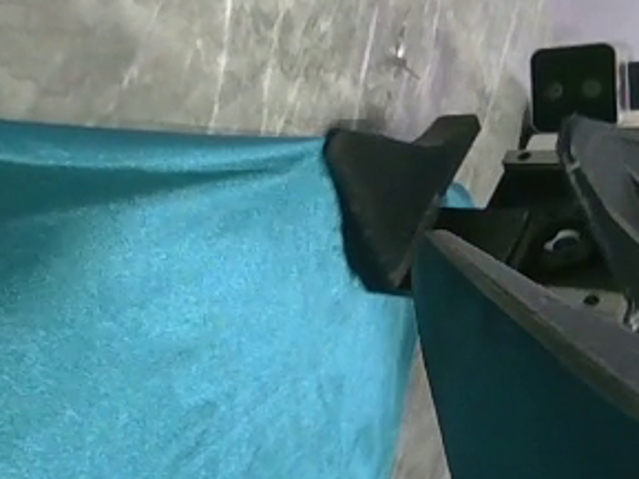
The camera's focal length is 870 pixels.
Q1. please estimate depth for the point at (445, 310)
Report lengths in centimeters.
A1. 13.5 cm

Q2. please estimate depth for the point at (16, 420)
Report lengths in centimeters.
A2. 18.8 cm

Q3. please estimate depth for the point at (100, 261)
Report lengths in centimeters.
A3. 20.3 cm

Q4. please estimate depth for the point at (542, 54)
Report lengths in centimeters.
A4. 42.2 cm

